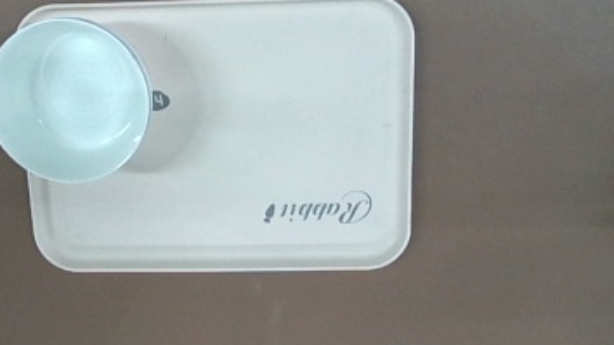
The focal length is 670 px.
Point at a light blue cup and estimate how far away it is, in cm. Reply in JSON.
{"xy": [68, 87], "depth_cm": 52.1}
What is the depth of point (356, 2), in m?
0.51
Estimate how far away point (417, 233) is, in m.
0.55
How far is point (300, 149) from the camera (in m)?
0.54
